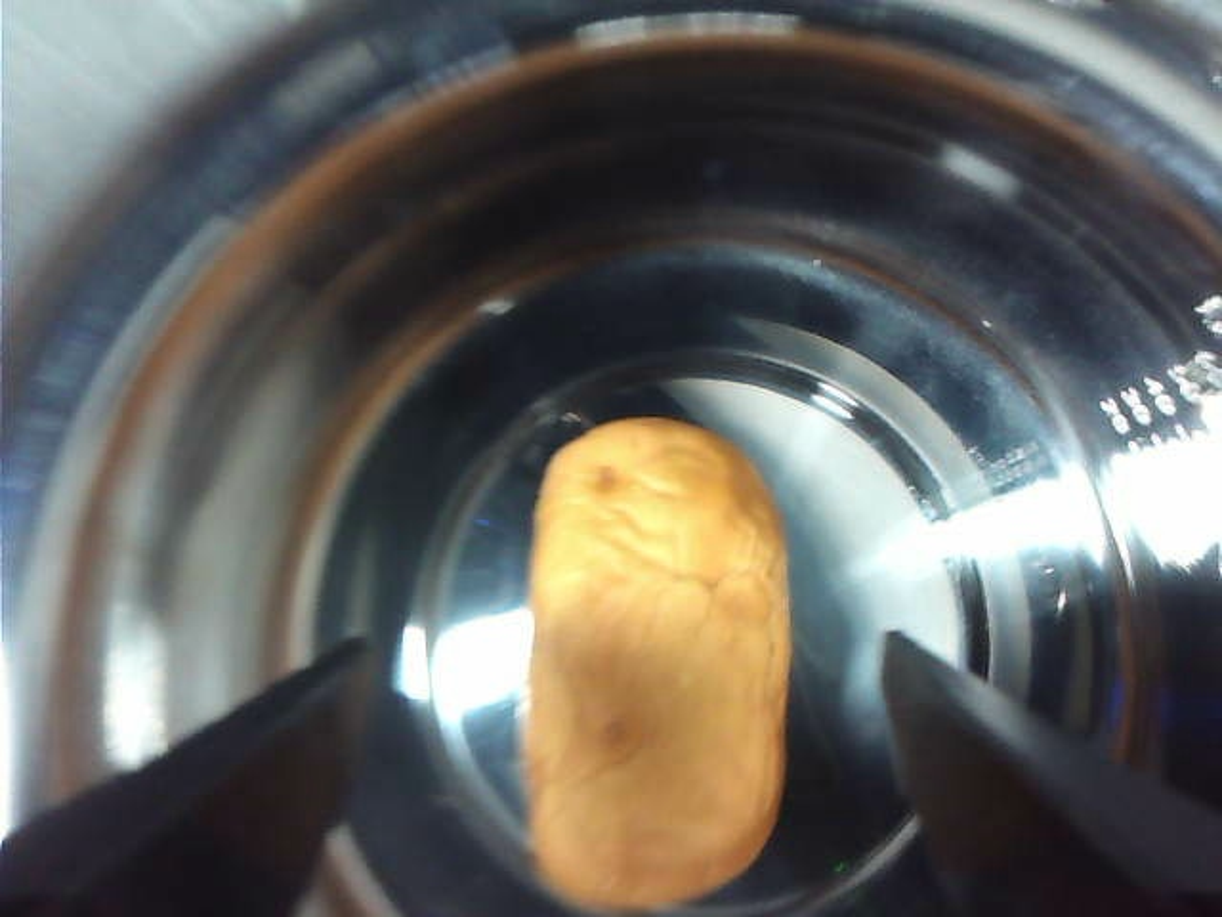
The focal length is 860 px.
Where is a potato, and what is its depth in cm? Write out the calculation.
Pixel: (659, 587)
Endpoints: (531, 658), (786, 669)
Size in pixels = √((786 - 531)² + (669 - 658)²) = 255 px
Physical size ≈ 4.5 cm
Depth = focal length · physical size / size in pixels = 860 · 4.5 / 255 = 15.2 cm
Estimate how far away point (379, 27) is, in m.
0.136
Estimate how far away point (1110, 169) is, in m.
0.144
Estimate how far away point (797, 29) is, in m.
0.144
